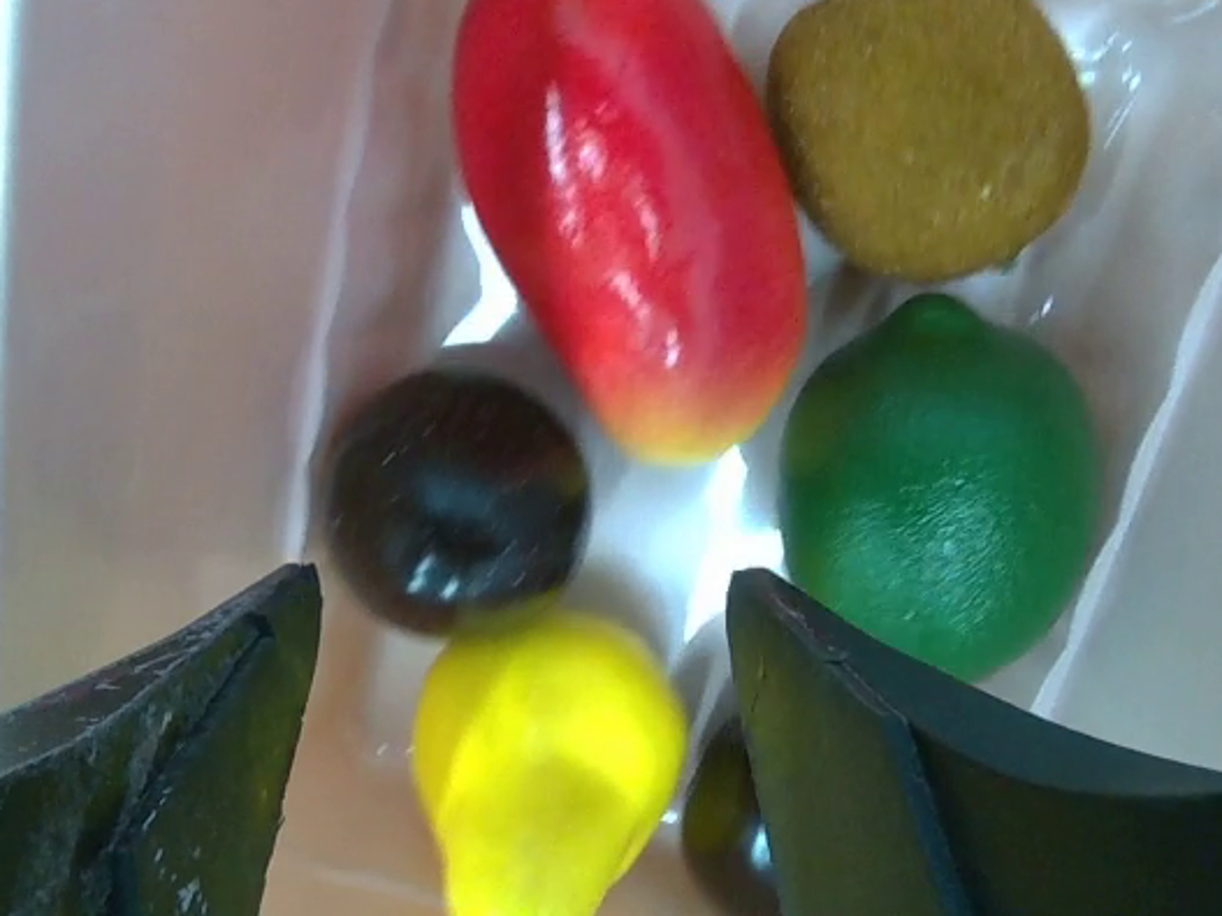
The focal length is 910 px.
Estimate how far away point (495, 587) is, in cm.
20.2
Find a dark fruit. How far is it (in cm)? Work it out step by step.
Location: (457, 502)
Endpoints: (331, 537), (578, 450)
Size in pixels = sqrt((578 - 331)^2 + (537 - 450)^2) = 262 px
Physical size ≈ 6.0 cm
Depth = focal length * physical size / size in pixels = 910 * 6.0 / 262 = 20.8 cm
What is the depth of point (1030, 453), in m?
0.184
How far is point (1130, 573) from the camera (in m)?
0.198
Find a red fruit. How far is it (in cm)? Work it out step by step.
Location: (622, 170)
Endpoints: (501, 256), (760, 112)
Size in pixels = sqrt((760 - 501)^2 + (256 - 112)^2) = 296 px
Physical size ≈ 5.9 cm
Depth = focal length * physical size / size in pixels = 910 * 5.9 / 296 = 18.1 cm
